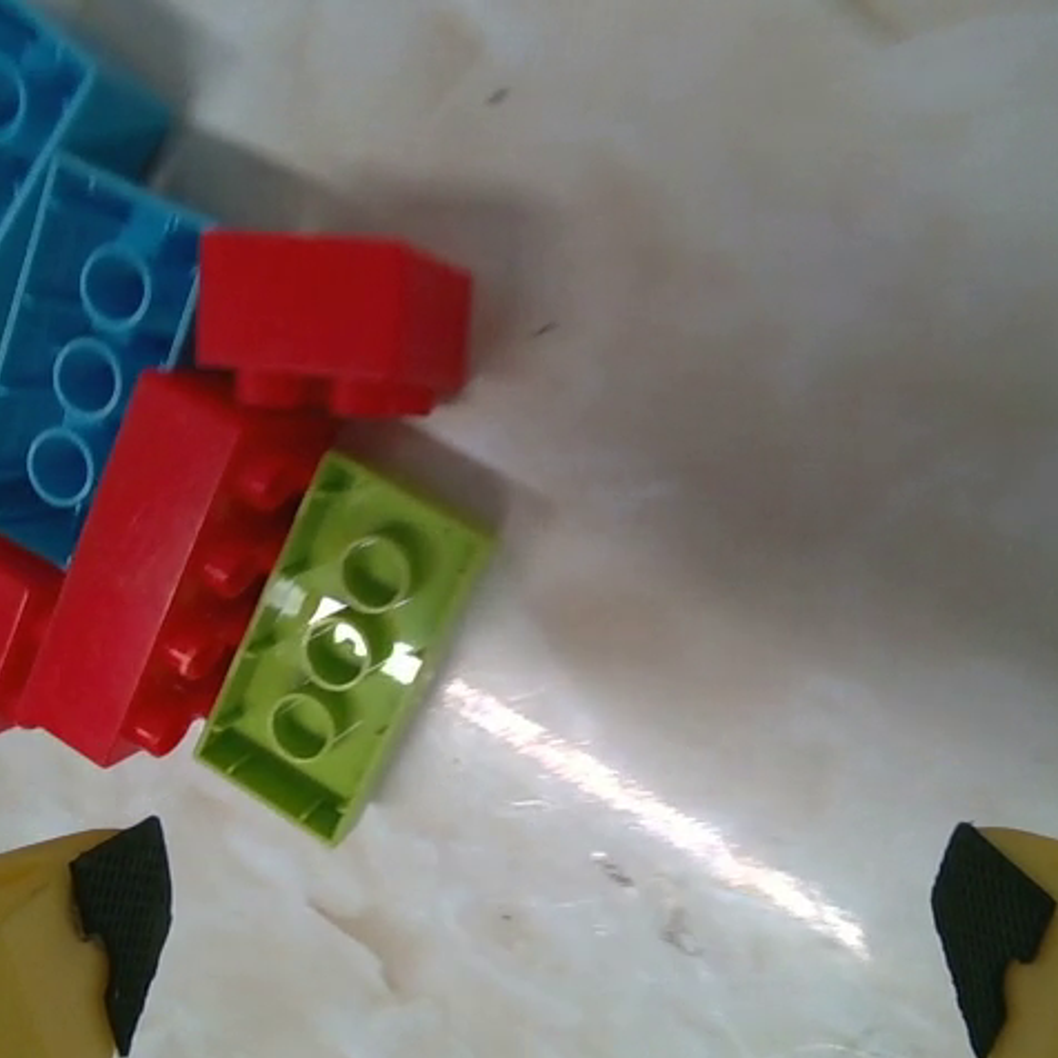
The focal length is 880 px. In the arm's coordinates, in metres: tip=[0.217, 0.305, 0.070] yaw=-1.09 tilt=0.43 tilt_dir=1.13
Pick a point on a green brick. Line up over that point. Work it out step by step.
Green brick: pixel (345, 645)
Where the gripper would land: (638, 706)
Offset right in the picture ~ -0.049 m
Offset up in the picture ~ 0.011 m
Picture right, in the arm's axes = (cos(yaw), sin(yaw)) = (cos(-1.09), sin(-1.09)) = (0.462, -0.887)
Picture up, in the arm's axes = (-sin(yaw), cos(yaw)) = (0.887, 0.462)
Move = offset right * picture right + offset up * picture up = -0.049 * (0.462, -0.887) + 0.011 * (0.887, 0.462) = (-0.013, 0.049) m
Goal = tip + move = (0.217, 0.305) + (-0.013, 0.049) = (0.204, 0.354) m
Distance to move = sqrt((-0.013)**2 + 0.049**2) = 0.051 m
Already lined up (within 0.02 m)? 0.051 >= 0.02, so no
